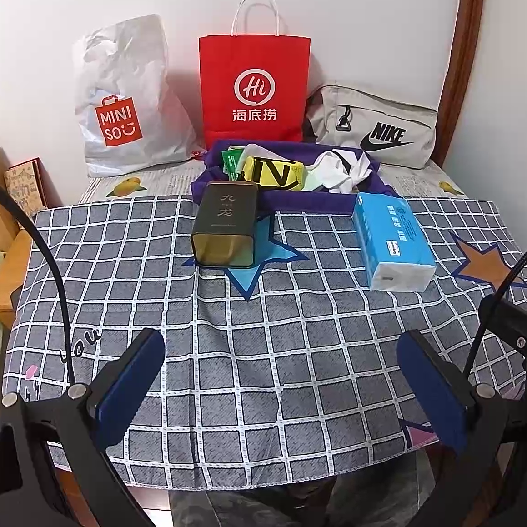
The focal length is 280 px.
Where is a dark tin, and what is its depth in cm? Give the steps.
Position in the image: (226, 223)
Endpoints: (194, 222), (255, 226)
Span in the image = √((255 - 194)² + (226 - 222)²) = 61 px
Actual span ≈ 7.8 cm
Depth = focal length · actual span / span in the image = 280 · 7.8 / 61 = 35.8 cm
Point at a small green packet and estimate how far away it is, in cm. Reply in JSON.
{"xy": [233, 161], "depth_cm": 50.9}
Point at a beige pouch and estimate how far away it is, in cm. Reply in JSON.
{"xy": [376, 129], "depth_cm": 57.6}
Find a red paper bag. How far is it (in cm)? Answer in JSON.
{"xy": [254, 91], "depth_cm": 51.3}
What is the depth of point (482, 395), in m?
0.061
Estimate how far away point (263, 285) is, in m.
0.347
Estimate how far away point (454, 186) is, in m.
0.617
